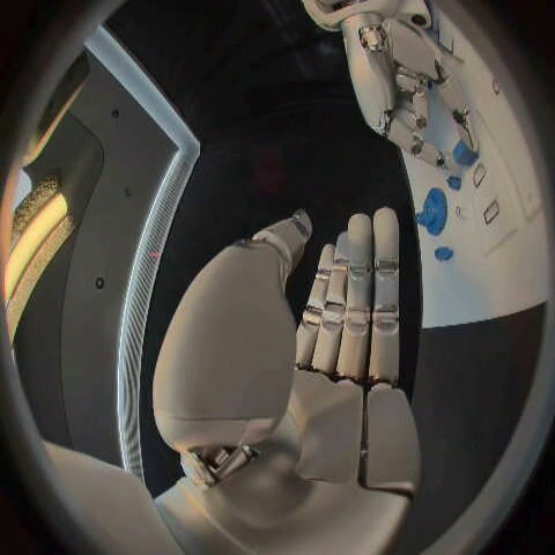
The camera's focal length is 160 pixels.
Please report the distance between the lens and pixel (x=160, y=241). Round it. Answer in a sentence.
Pixel (x=160, y=241) sits about 1.03 m away.
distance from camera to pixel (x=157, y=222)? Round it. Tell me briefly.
Close to 1.01 m.
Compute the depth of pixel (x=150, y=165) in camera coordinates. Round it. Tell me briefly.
0.89 m from the camera.
